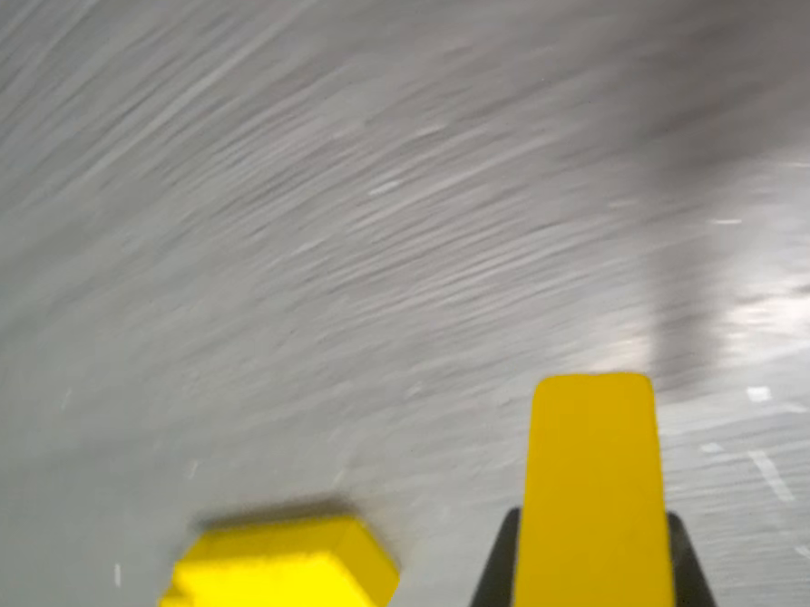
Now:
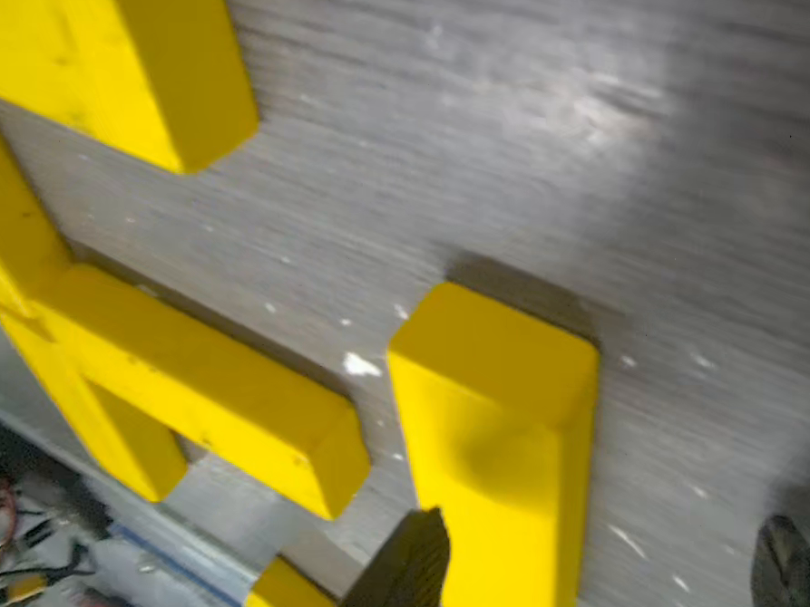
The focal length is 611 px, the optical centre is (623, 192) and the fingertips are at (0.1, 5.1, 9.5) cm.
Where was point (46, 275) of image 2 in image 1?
out of view
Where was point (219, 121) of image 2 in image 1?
[384, 585]
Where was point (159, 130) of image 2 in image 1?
[362, 603]
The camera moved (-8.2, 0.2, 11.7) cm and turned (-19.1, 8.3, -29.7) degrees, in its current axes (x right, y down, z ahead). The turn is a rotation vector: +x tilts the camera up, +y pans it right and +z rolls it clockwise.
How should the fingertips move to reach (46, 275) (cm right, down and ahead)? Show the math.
Match in image 1: out of view, so can't triangulate
Estimated depth ≈ 15.6 cm
Right of the camera = (x - centre x) × depth / focal length = (46 - 623) × 15.6 / 611 = -14.7 cm
Down from the camera = (y - centre y) × depth / focal length = (275 - 192) × 15.6 / 611 = 2.1 cm
From the fingertips = (right, down, depth) - fingertips = (-14.7, 2.1, 15.6) - (0.1, 5.1, 9.5) = (-14.8, -3.0, 6.1) cm
Between the fingers? no
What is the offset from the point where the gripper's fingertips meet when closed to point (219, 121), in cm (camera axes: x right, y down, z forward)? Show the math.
Match in image 1: (384, 585)
Lens distortion: small, but non-square pixels can throw off triangulation
Estimated depth ≈ 8.8 cm
Right of the camera = (x - centre x) × depth / focal length = (219 - 623) × 8.8 / 611 = -5.8 cm
Down from the camera = (y - centre y) × depth / focal length = (121 - 192) × 8.8 / 611 = -1.0 cm
From the fingertips = (right, down, depth) - fingertips = (-5.8, -1.0, 8.8) - (0.1, 5.1, 9.5) = (-5.9, -6.1, -0.7) cm
Between the fingers? no
